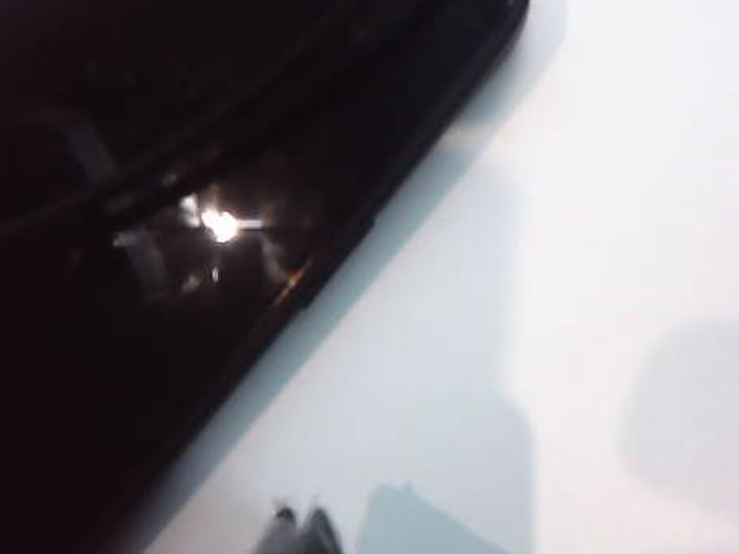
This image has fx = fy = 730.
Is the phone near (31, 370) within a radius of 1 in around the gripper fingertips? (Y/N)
N
